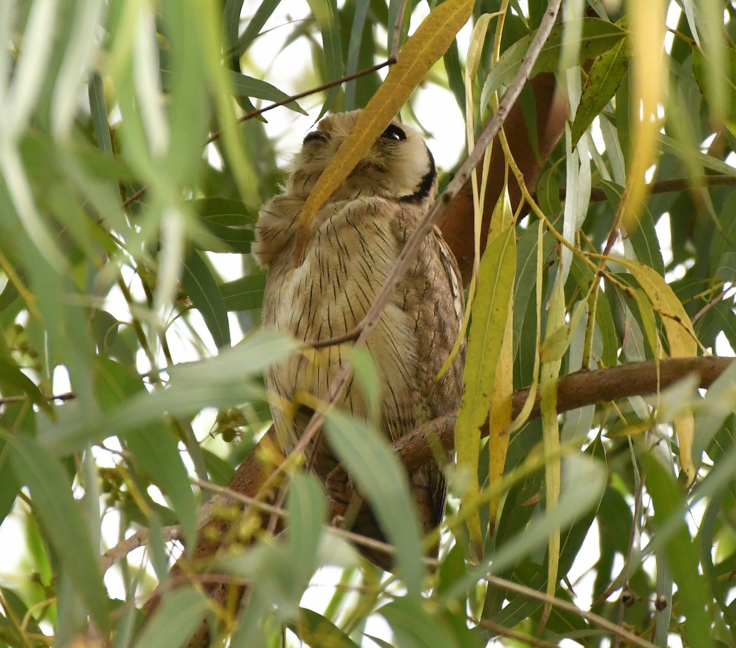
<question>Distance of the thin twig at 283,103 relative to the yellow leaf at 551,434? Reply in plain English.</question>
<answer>As the crow flies, the yellow leaf at 551,434 to the thin twig at 283,103 is 0.185m.</answer>
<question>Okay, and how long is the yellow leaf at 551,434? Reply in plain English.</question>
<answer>End to end, the yellow leaf at 551,434 spans about 0.137m.</answer>
